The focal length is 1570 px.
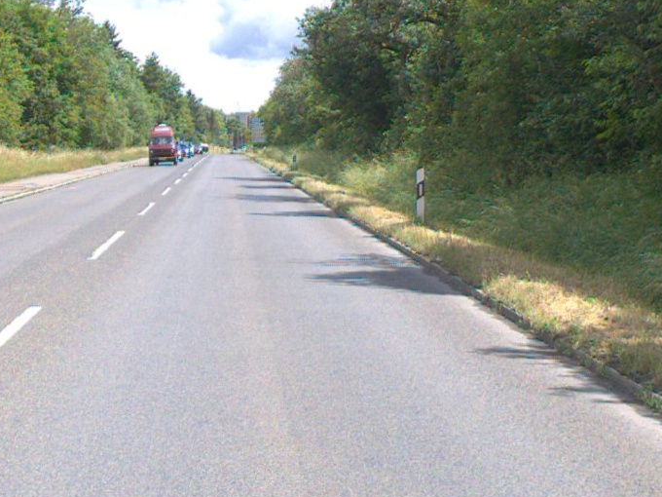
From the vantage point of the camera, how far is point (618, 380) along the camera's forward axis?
10.5 meters

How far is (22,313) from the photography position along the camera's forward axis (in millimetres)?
14139

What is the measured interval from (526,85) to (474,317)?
2008 cm

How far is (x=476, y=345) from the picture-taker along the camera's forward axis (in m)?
12.3

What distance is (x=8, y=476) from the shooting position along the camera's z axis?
7.32 meters

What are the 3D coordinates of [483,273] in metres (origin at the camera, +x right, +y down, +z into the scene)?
(1.64, 0.25, 17.15)

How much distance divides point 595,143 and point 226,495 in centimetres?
2393

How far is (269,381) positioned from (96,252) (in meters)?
11.6

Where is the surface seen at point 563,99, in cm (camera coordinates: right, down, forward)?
(458, -279, 3114)

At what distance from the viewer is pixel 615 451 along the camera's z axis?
26.5ft

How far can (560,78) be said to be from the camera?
31.9 metres

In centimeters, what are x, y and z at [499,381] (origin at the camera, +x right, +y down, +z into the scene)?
(110, 83, 1042)

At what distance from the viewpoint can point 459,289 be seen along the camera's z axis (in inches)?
675

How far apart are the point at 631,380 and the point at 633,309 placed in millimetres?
3750

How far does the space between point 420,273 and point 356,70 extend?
43.5 metres

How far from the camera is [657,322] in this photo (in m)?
12.5

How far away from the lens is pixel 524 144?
116ft
